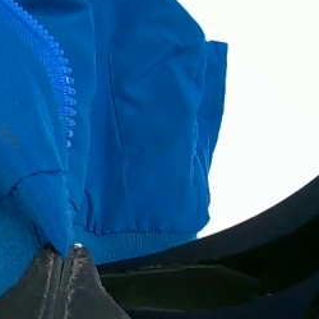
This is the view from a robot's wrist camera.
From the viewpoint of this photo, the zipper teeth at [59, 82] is seventeen centimetres away.
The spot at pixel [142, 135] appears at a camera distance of thirty-two centimetres.
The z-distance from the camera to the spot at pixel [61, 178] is sixteen centimetres.
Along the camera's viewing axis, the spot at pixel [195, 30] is thirty-three centimetres out.
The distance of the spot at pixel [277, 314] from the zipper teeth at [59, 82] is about eleven centimetres.
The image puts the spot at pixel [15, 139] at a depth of sixteen centimetres.
